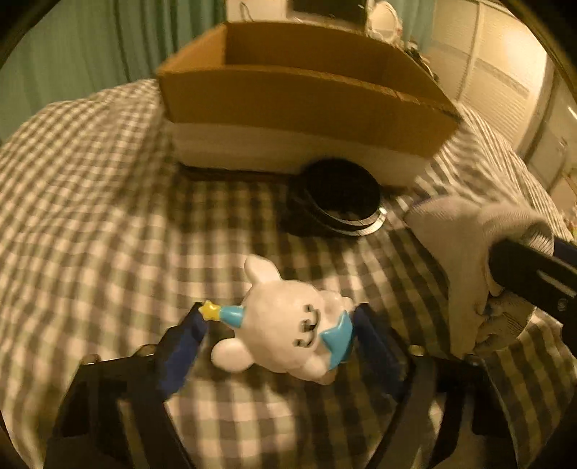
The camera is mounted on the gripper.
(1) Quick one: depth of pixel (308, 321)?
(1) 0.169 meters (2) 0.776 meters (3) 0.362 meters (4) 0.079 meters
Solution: 4
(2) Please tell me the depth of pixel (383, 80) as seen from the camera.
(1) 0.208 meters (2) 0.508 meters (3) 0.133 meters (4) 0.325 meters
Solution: 1
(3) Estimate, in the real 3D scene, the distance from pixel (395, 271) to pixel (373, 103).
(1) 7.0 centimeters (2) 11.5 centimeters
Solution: 2
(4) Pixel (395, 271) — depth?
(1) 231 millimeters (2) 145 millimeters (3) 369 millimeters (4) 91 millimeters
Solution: 2
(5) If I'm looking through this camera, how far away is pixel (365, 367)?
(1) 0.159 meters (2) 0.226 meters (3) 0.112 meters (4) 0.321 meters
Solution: 3
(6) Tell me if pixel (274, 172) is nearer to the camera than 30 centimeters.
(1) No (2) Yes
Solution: 2
